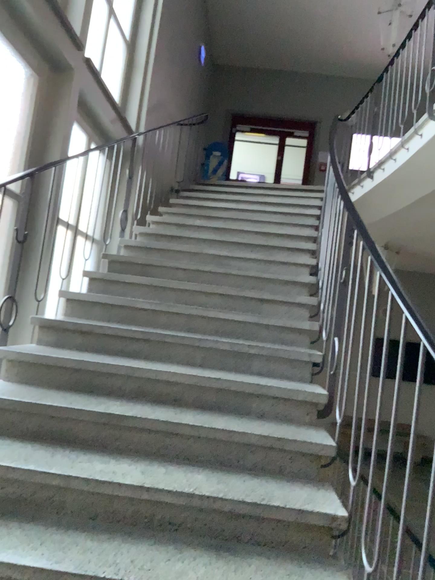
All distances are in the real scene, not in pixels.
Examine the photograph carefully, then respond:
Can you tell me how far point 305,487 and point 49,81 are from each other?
2979mm

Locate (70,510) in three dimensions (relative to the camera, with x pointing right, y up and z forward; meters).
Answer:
(-0.51, -0.79, 1.70)

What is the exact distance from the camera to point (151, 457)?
197cm

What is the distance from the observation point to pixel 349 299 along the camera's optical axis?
6.84 feet

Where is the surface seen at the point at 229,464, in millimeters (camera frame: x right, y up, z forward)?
(49, -729, 1960)

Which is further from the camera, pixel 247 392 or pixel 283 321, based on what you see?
pixel 283 321

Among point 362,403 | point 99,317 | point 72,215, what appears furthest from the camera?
point 72,215

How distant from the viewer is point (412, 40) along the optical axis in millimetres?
4145

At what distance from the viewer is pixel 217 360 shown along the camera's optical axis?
2.58m

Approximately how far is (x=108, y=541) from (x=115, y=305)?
1.66 m

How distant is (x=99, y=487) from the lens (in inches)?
67.0

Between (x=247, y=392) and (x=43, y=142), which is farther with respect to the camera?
(x=43, y=142)

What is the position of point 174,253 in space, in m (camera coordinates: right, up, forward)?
(-0.34, 0.24, 3.87)

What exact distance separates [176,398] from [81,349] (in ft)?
2.13

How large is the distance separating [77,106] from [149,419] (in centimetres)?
273

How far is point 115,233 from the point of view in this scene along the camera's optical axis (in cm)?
397

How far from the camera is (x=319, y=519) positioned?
5.52ft

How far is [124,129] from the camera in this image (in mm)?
4453

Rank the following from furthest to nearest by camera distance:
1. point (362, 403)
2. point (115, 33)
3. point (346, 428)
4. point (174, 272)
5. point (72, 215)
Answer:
point (115, 33)
point (174, 272)
point (72, 215)
point (346, 428)
point (362, 403)

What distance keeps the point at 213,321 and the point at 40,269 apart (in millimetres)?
1036

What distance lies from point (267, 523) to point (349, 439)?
44 centimetres

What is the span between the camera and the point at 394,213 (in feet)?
16.4

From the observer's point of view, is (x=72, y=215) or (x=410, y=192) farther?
(x=410, y=192)
